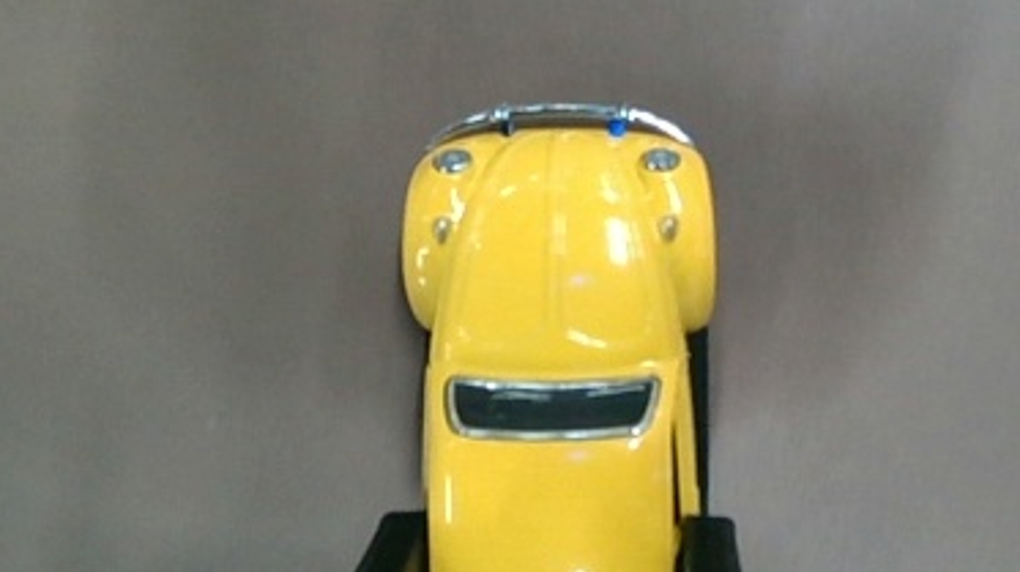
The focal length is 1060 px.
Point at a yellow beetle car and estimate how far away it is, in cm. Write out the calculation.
Location: (556, 223)
Endpoints: (425, 452), (701, 452)
Span in pixels = 701 - 425 = 276 px
Physical span: about 3.9 cm
Distance = focal length * physical span / span in pixels = 1060 * 3.9 / 276 = 15.0 cm
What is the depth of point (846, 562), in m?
0.18
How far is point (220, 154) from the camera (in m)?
0.17
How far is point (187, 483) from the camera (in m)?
0.18
